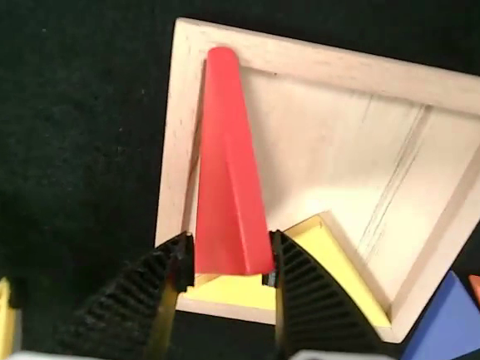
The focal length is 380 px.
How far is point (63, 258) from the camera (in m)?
0.172
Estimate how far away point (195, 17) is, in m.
0.123
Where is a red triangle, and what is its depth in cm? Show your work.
Pixel: (224, 166)
Edge pixels: (233, 51), (233, 275)
Size in the image = 275 − 51 = 224 px
Real size ≈ 7.2 cm
Depth = focal length × real size / size in the image = 380 × 7.2 / 224 = 12.2 cm
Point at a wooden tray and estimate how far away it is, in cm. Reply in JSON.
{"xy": [325, 68], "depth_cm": 12.6}
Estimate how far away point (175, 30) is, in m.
0.125
